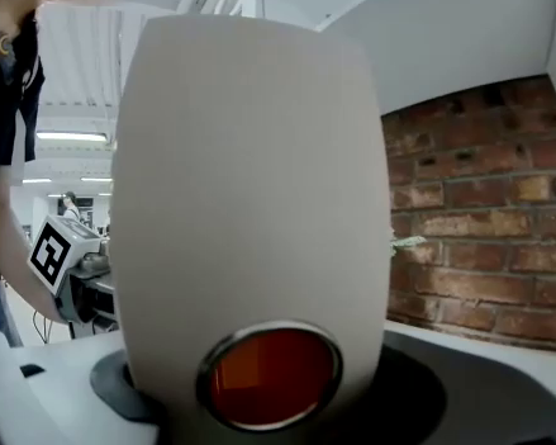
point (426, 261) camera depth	34.8 centimeters
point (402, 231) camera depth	39.2 centimeters
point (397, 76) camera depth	23.9 centimeters
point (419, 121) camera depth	34.5 centimeters
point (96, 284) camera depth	13.6 centimeters
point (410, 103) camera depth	29.9 centimeters
